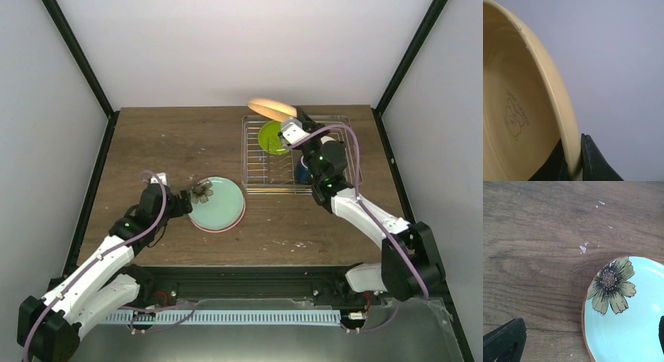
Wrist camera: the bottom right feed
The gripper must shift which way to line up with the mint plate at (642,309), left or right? Right
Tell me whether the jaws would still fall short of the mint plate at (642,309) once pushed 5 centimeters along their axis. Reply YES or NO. YES
